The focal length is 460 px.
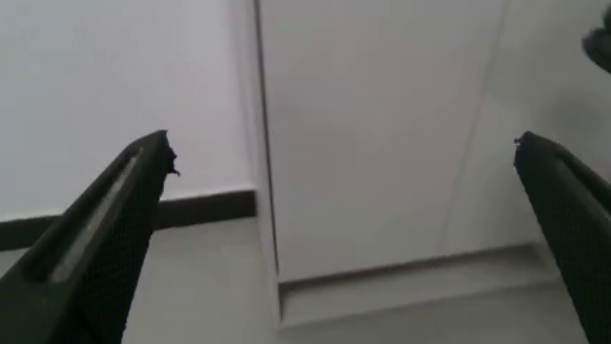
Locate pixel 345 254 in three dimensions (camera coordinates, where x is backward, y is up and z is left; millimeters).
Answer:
(-524, -93, -43)

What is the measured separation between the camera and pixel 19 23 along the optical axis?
486mm

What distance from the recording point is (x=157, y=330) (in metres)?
0.602

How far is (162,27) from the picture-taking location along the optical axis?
0.520 meters

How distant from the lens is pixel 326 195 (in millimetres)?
449

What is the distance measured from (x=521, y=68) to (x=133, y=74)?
0.423 m

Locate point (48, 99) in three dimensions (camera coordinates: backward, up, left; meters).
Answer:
(-0.547, 0.087, 0.309)

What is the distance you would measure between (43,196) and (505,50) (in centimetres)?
60.4

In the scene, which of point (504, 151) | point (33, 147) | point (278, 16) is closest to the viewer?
point (278, 16)

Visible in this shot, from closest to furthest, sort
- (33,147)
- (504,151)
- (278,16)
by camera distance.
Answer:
(278,16), (504,151), (33,147)

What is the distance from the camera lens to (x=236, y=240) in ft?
2.285

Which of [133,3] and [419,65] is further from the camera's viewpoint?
[133,3]

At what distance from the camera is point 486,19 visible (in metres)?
0.356

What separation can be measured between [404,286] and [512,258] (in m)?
0.177

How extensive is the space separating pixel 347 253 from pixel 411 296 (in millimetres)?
171

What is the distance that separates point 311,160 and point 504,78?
0.183 m

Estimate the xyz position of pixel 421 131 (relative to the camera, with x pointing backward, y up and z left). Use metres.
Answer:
(-0.421, 0.037, -0.105)

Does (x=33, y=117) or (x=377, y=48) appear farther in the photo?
(x=33, y=117)

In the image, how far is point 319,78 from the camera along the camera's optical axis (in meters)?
0.357

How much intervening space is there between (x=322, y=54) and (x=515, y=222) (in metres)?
0.349

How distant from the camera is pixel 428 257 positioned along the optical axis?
1.886 feet

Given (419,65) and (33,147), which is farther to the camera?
(33,147)

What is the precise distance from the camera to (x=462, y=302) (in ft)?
2.116
